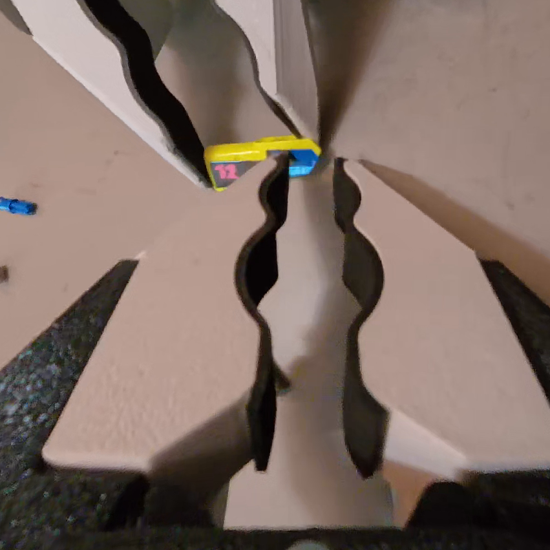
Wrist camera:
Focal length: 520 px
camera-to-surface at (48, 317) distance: 20.1 centimeters.
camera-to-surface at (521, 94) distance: 13.1 centimeters.
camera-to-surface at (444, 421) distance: 7.0 centimeters.
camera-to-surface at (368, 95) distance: 15.0 centimeters.
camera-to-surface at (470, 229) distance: 13.6 centimeters.
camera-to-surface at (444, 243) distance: 9.8 centimeters.
